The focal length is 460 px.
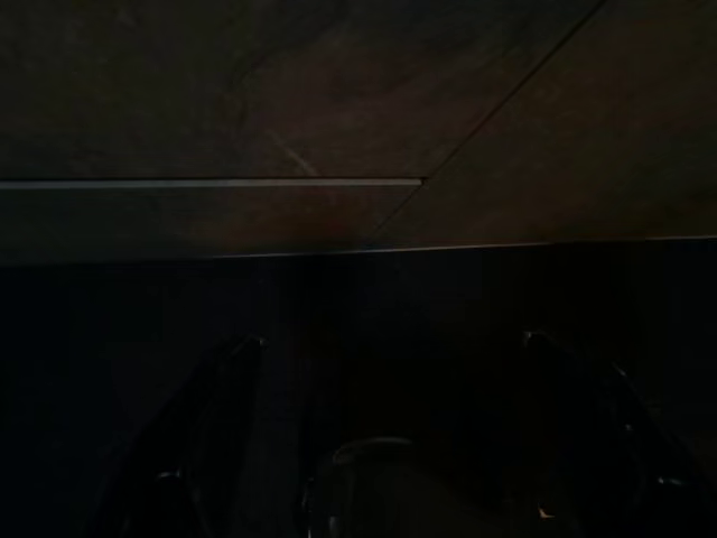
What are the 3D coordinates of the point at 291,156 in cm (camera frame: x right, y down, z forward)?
(-4.7, -6.8, 29.1)

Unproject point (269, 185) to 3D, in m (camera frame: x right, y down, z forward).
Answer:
(-0.071, -0.058, 0.339)

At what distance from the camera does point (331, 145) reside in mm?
280

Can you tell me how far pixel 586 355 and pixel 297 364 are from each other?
1.910 ft

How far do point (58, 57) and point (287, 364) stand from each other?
50.7 centimetres

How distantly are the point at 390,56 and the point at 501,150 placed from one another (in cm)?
14.7

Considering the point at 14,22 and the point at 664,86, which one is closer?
the point at 14,22

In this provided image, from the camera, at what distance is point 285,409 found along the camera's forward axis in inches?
24.57

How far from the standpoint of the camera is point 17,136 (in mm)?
236

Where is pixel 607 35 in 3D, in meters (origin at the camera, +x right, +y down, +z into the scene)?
(0.108, -0.101, 0.201)

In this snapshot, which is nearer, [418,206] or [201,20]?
[201,20]

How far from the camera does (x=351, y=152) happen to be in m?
0.294

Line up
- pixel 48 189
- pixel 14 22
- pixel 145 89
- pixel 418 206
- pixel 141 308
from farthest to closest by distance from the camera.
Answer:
pixel 141 308 > pixel 418 206 > pixel 48 189 > pixel 145 89 > pixel 14 22

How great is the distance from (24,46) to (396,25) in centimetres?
14.5

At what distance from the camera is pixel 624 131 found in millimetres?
306

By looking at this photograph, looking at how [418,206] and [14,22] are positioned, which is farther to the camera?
[418,206]

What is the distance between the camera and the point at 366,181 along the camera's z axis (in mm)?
353

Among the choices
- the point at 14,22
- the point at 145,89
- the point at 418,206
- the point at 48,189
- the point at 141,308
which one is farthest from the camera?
the point at 141,308

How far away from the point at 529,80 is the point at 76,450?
25.40 inches

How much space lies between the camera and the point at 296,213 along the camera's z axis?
1.382ft

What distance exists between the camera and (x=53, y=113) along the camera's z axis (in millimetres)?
219

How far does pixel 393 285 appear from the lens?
27.28 inches

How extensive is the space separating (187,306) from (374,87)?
1.614ft
